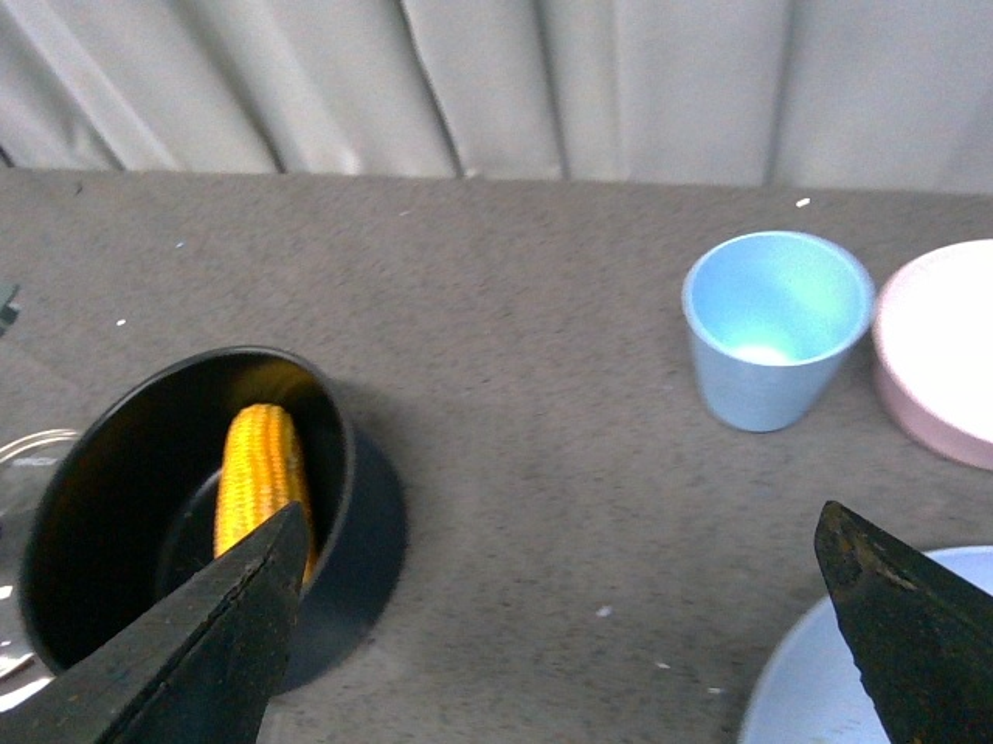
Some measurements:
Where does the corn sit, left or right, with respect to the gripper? left
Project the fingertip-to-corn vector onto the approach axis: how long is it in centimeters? 19.5
